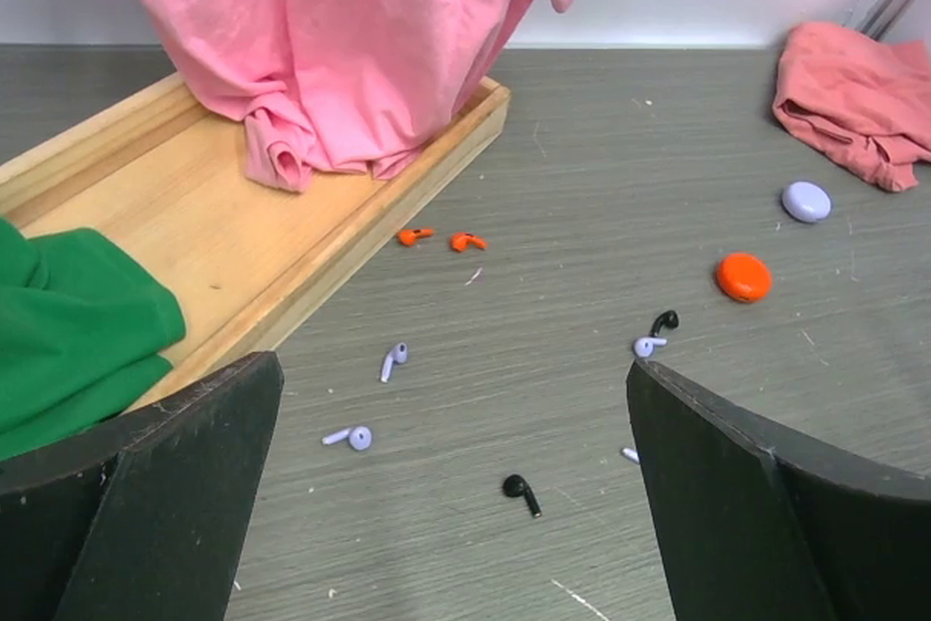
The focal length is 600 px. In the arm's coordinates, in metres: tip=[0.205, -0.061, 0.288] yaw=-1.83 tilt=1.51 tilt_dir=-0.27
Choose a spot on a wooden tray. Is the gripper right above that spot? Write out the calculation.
Wooden tray: pixel (201, 221)
Spot straight below the gripper: (383, 586)
Offset right in the picture ≈ -0.174 m
Offset up in the picture ≈ 0.270 m
Picture right, in the arm's axes = (cos(yaw), sin(yaw)) = (cos(-1.83), sin(-1.83)) = (-0.256, -0.967)
Picture up, in the arm's axes = (-sin(yaw), cos(yaw)) = (0.967, -0.256)
Move = offset right × picture right + offset up × picture up = -0.174 × (-0.256, -0.967) + 0.270 × (0.967, -0.256) = (0.306, 0.099) m
New position = tip + move = (0.205, -0.061) + (0.306, 0.099) = (0.511, 0.038) m
Length of the move = √(0.306² + 0.099²) = 0.322 m
Lined up (within 0.02 m)? 0.322 ≥ 0.02, so no
